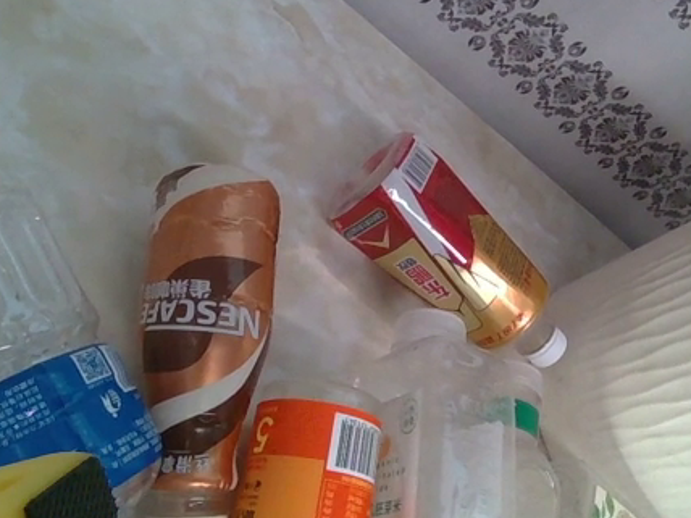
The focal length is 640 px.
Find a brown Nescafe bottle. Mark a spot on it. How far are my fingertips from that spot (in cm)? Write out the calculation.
Where the fingertips would meet: at (422, 490), depth ≈ 9.4 cm
Brown Nescafe bottle: at (207, 309), depth ≈ 25.6 cm
Forward = object depth − fingertip depth = 25.6 − 9.4 = 16.2 cm
Right of the fingertips ≈ -8.5 cm
Down from the fingertips ≈ -1.4 cm
Total distance = √(forward² + right² + down²) = √(16.2² + (-8.5)² + (-1.4)²) = 18.3 cm
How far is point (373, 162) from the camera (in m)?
0.39
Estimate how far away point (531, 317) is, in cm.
40.3
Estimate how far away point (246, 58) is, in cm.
39.9
